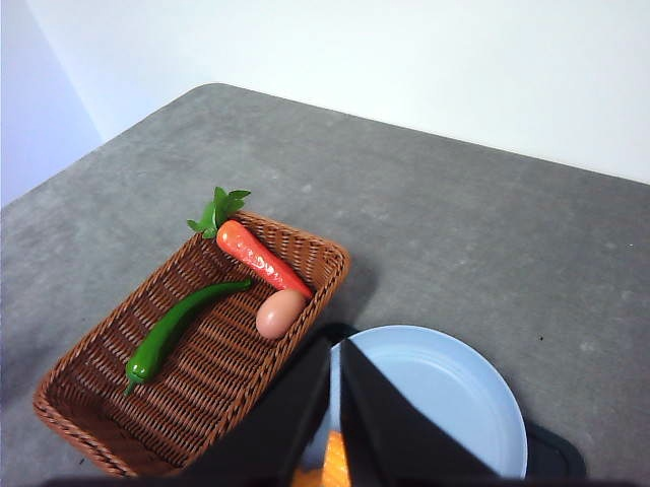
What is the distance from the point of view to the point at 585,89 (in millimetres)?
577

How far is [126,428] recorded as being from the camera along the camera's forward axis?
1.460ft

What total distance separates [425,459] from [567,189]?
0.64m

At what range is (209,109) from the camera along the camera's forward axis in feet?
3.02

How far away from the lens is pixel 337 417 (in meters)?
0.43

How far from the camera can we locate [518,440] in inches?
14.66

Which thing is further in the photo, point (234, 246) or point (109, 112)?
point (109, 112)

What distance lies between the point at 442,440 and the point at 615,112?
63.3 cm

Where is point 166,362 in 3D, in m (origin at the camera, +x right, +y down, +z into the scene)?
(-0.177, 0.128, 0.489)

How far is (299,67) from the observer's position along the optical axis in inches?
32.87

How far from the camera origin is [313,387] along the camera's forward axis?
9.2 centimetres

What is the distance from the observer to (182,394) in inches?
18.15

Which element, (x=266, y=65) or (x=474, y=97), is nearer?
(x=474, y=97)

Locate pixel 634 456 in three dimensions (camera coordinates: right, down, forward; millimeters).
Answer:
(251, 179, 381)

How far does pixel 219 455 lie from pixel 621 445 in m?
0.43

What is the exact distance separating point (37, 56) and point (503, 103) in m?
1.15

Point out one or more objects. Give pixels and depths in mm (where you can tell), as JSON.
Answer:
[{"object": "red-orange carrot", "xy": [261, 259], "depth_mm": 523}, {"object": "corn", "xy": [332, 474]}, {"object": "brown wicker basket", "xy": [91, 416], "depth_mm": 444}, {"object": "green chili pepper", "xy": [174, 331], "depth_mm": 490}, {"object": "small pinkish egg", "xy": [280, 312], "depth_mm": 465}, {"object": "plate", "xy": [437, 395], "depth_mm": 428}]

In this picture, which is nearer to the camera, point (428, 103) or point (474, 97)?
point (474, 97)
